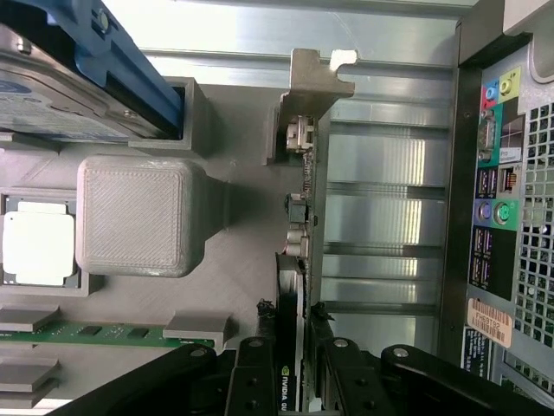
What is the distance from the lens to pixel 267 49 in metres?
0.220

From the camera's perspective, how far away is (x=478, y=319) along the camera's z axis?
20.0cm

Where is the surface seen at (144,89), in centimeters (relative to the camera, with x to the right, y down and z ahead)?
(-5.1, -4.7, 13.1)

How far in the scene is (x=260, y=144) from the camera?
219 millimetres

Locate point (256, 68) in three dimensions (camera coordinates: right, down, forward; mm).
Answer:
(-13, -94, 221)

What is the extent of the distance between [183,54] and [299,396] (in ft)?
0.682

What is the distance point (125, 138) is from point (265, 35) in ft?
0.366

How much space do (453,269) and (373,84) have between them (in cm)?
12.9

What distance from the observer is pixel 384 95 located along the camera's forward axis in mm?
225

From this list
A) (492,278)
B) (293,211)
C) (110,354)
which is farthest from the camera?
(110,354)

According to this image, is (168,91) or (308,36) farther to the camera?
(308,36)

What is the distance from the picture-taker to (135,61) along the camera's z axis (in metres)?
0.119

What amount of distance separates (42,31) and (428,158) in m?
0.215

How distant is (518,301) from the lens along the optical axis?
0.171 metres

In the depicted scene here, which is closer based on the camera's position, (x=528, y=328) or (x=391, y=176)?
(x=528, y=328)

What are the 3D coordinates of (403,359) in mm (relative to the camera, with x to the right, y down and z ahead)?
(36, 42, 97)

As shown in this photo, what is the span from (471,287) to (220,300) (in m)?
0.158

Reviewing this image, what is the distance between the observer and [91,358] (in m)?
0.220

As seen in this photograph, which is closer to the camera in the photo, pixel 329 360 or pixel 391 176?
pixel 329 360

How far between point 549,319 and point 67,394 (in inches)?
10.96

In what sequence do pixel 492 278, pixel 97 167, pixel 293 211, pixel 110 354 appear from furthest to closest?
pixel 110 354
pixel 492 278
pixel 293 211
pixel 97 167

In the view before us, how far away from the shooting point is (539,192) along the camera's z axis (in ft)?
0.525

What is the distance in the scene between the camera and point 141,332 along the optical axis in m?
0.210
